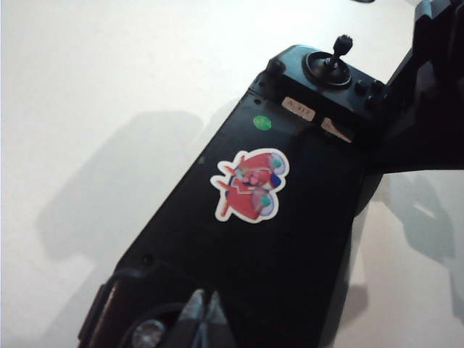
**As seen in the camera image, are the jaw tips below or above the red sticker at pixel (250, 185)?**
Below

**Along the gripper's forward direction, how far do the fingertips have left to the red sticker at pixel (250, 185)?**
Around 0.07 m

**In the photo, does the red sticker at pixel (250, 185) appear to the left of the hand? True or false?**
False

